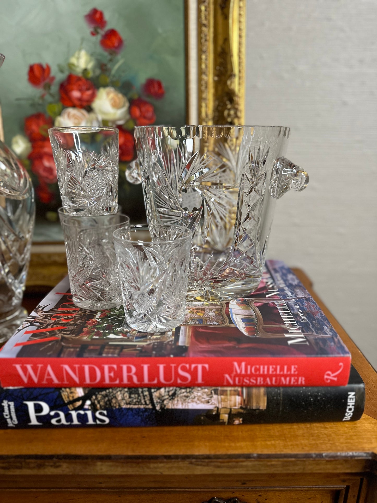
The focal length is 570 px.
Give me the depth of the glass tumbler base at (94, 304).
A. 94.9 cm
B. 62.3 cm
B
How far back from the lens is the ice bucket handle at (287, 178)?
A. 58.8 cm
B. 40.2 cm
A
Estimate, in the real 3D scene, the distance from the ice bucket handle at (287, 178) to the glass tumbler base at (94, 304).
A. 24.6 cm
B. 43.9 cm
A
